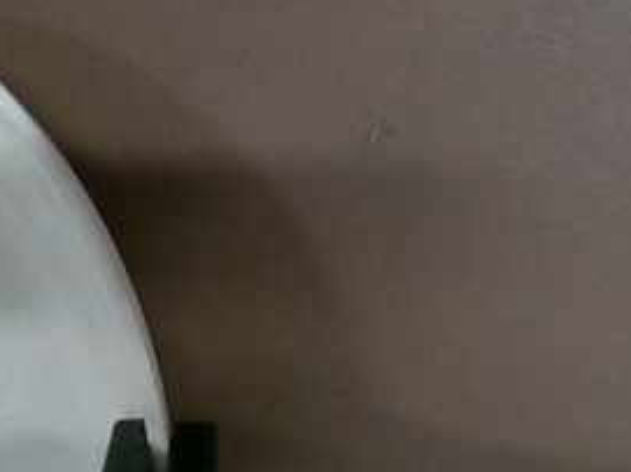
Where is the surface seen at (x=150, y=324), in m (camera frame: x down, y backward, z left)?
(0.019, -0.194, 0.036)

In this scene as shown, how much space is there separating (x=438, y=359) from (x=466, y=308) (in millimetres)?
12

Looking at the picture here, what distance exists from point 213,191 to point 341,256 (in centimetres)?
3.0

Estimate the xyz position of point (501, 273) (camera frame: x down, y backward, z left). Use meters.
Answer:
(0.007, -0.182, -0.036)

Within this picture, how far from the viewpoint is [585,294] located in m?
0.18

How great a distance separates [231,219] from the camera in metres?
0.19

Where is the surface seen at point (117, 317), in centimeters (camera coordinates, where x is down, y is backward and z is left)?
(1.6, -17.4, 3.8)

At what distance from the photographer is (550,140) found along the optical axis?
178 mm

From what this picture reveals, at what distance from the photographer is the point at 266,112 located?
185 mm

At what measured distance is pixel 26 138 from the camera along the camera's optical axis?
0.17 m

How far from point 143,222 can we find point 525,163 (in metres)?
0.08

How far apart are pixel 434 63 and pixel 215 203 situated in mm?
53

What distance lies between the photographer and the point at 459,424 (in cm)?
18.8

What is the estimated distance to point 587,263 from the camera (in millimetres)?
180

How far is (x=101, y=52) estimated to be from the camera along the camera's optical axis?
188mm

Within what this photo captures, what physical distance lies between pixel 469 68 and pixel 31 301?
0.331 ft

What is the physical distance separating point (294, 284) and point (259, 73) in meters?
0.04

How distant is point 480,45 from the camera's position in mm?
177
